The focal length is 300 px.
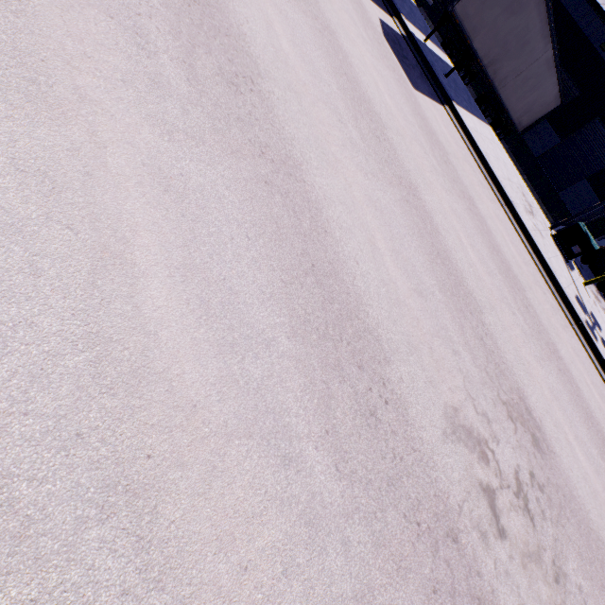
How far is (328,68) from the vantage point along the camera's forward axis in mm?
6906

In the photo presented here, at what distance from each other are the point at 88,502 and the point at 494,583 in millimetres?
4567

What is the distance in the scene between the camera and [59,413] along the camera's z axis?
6.44 ft

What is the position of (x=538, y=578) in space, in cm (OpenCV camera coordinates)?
(323, 378, 415)

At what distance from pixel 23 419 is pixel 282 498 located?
195cm

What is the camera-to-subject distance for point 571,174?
2052cm

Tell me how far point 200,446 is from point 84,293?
1480 mm

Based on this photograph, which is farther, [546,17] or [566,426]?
[546,17]

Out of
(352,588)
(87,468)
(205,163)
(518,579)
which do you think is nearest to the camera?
(87,468)

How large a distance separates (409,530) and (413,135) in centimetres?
924

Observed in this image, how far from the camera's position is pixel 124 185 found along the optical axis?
285 cm

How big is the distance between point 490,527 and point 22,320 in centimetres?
555

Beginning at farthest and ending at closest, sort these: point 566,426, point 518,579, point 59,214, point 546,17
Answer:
point 546,17
point 566,426
point 518,579
point 59,214

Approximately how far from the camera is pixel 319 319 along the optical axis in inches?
143

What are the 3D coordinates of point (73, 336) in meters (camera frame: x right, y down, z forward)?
(-1.64, 0.24, 2.17)

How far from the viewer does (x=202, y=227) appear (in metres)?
3.18

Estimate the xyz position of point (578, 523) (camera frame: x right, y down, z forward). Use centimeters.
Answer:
(492, 394, 540)

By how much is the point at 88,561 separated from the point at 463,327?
5996 millimetres

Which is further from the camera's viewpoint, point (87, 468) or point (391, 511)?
point (391, 511)

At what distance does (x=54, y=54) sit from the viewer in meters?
2.96

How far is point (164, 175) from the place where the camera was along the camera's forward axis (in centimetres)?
316

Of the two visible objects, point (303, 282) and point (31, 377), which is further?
point (303, 282)

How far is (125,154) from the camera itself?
2986mm
